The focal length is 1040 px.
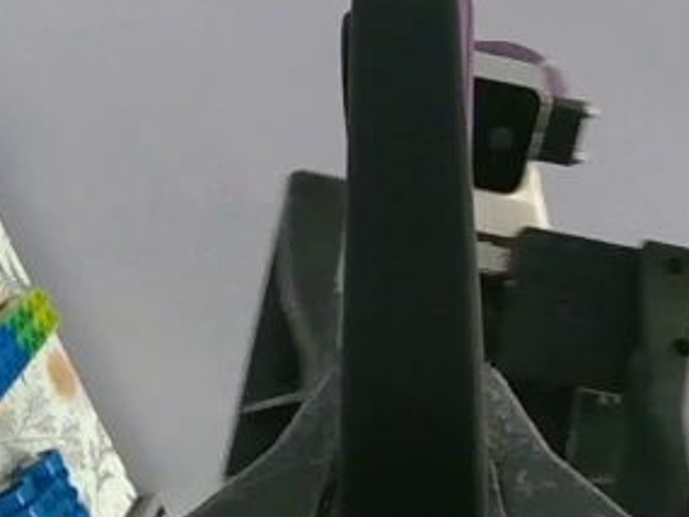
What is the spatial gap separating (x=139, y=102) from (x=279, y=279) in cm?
54.4

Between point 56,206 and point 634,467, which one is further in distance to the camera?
point 56,206

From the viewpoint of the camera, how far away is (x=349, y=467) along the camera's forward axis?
0.090 metres

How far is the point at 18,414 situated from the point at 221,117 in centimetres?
26.6

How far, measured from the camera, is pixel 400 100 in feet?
0.350

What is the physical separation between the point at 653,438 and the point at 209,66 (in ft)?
1.979

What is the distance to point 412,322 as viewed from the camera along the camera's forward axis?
95 millimetres

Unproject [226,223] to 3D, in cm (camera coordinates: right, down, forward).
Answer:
(-9.2, -2.8, 84.5)

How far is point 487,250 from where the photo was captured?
34.3cm

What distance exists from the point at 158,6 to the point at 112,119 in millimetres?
96

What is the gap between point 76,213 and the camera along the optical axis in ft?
2.801

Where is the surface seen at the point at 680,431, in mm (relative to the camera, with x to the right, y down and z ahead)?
(89, 46, 269)

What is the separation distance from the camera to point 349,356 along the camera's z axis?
94 mm

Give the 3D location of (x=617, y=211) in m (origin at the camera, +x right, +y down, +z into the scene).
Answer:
(0.216, -0.037, 0.804)

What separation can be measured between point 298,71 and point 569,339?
1.712ft

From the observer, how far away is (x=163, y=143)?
0.831 m

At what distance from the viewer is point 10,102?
83.4 centimetres

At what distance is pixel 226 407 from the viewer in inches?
35.05

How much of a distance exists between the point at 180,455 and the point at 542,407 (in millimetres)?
635
